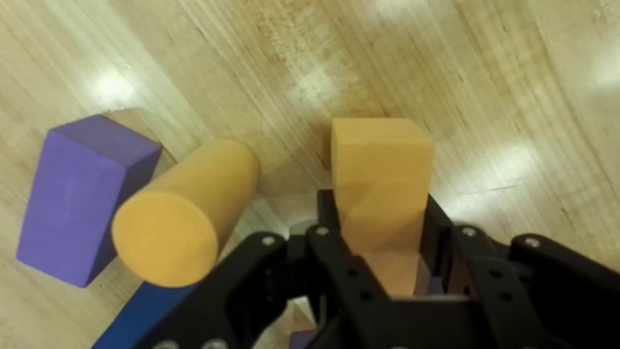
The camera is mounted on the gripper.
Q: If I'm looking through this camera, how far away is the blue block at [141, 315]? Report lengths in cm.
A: 17.6 cm
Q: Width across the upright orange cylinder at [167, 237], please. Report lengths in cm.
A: 3.7 cm
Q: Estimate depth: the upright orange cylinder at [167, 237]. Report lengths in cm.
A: 12.4 cm
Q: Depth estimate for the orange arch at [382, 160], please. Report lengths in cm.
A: 13.8 cm
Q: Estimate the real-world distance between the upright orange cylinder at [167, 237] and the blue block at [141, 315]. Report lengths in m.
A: 0.078 m
